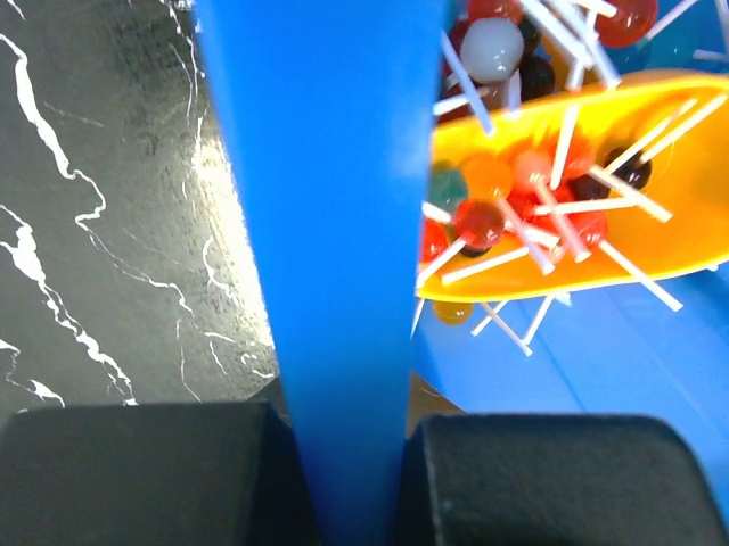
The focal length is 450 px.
**Pixel (156, 158): less than 40 centimetres from camera?
(A) Yes (B) No**
(A)

**Which object lies further away from the lens, pixel (483, 445) or pixel (112, 127)?
(A) pixel (483, 445) (B) pixel (112, 127)**
(B)

**Is pixel (615, 398) at less than 20 centimetres from the camera?
(A) Yes (B) No**
(A)

**How far apart are pixel (112, 127) and pixel (9, 180) in real space, point to point? Roughly is fine.**
5 centimetres.

**Need to know the nearer one: pixel (128, 311) or pixel (9, 180).
(A) pixel (9, 180) (B) pixel (128, 311)**
(A)

